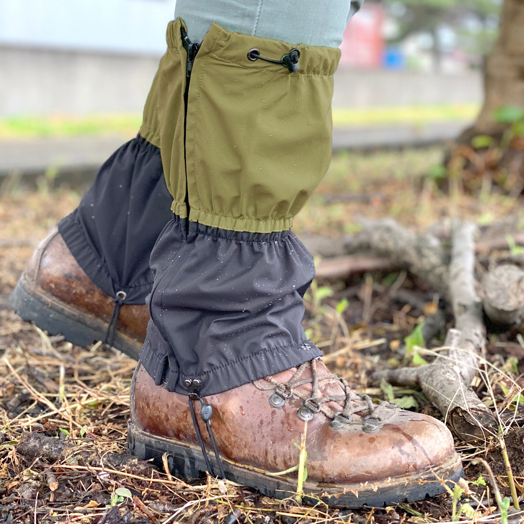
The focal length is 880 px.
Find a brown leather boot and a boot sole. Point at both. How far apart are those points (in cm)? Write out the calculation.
Brown leather boot: at (274, 434), depth: about 77.9 cm
Boot sole: at (287, 485), depth: about 77.2 cm
Difference in the image plane: about 4.5 cm
Depth difference = 77.9 - 77.2 = 0.7 cm
Distance = sqrt(difference in the image plane^2 + depth difference^2) = sqrt(4.5^2 + 0.7^2) = 4.6 cm
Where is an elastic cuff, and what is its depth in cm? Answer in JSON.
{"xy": [225, 371], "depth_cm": 79.0}
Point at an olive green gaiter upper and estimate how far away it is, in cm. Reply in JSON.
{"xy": [242, 129], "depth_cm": 74.9}
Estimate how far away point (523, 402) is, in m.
0.858
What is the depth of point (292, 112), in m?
0.754
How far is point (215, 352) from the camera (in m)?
0.784
